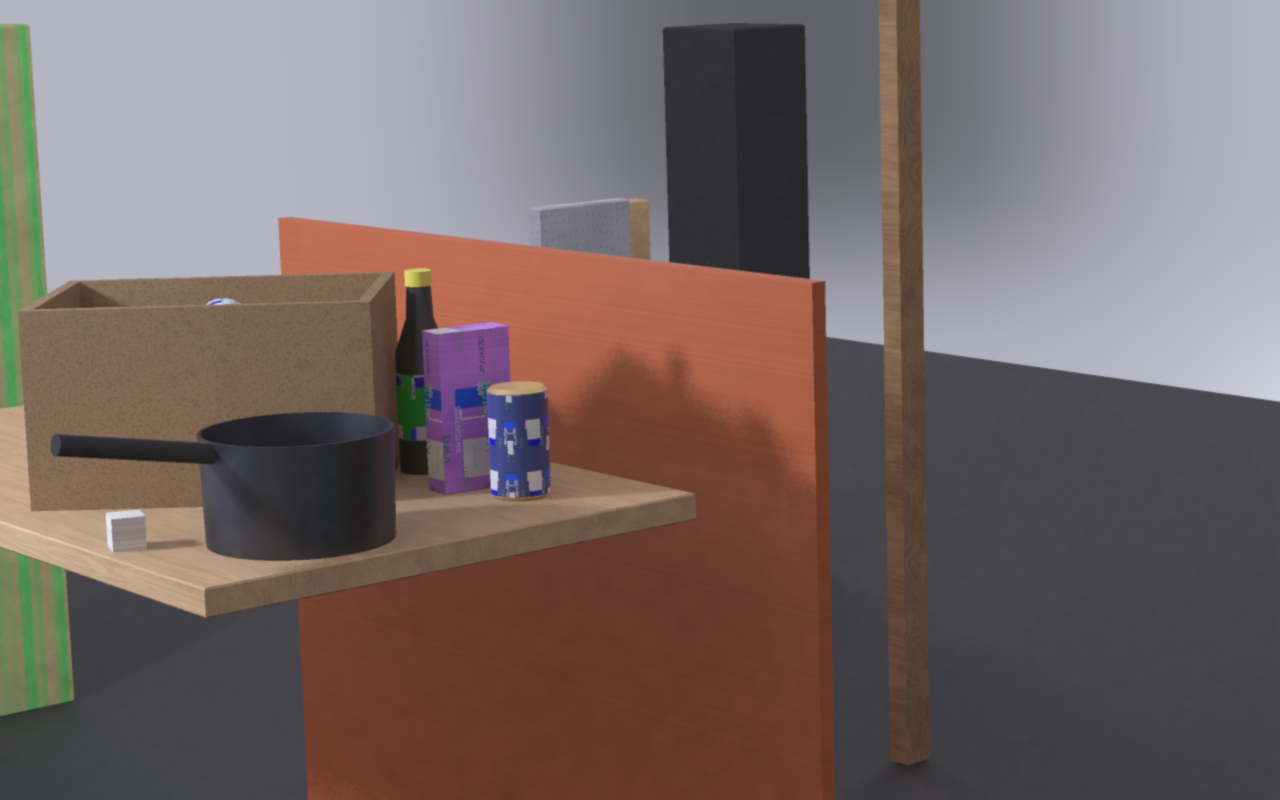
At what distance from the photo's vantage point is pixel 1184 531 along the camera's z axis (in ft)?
20.082

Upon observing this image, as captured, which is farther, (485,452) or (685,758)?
(685,758)

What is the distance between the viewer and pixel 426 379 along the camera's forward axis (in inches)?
121.33

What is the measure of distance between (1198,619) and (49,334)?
2940 millimetres

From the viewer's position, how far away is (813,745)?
3.207 meters

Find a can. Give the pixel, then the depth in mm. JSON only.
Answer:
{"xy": [519, 441], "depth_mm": 3017}

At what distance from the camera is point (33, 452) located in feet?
9.995

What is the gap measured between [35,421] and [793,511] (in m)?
0.847

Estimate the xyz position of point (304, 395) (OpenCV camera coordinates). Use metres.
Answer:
(-0.362, -0.005, 3.030)

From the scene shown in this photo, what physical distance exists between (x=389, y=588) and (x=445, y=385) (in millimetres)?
867

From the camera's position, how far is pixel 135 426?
119.67 inches

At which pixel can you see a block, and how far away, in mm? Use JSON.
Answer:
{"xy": [126, 531], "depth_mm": 2843}

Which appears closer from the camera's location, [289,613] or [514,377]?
[514,377]

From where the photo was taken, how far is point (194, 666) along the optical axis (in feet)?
17.212

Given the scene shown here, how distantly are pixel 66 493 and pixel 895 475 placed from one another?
1.717m

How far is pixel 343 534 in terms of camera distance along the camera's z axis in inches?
109.93

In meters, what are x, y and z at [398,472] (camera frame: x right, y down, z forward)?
(-0.277, 0.083, 3.213)

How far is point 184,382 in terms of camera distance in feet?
9.942

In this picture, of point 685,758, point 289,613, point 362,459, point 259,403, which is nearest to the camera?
point 362,459
